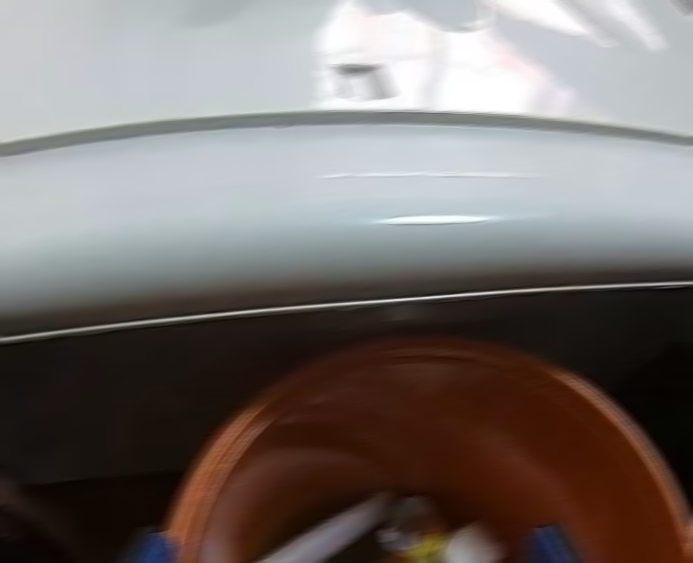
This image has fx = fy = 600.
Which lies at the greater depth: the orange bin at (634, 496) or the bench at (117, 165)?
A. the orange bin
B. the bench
A
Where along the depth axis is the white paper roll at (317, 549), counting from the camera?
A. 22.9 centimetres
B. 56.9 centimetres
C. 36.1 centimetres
C
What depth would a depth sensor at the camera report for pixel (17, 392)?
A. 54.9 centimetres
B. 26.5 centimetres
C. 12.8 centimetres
B
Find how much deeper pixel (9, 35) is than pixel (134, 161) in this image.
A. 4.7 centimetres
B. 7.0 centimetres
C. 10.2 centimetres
A
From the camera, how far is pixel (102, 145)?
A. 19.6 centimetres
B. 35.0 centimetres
A
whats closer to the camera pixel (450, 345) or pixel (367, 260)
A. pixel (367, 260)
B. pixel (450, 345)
A
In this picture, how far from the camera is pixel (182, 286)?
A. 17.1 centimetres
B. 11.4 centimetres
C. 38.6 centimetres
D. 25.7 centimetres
A
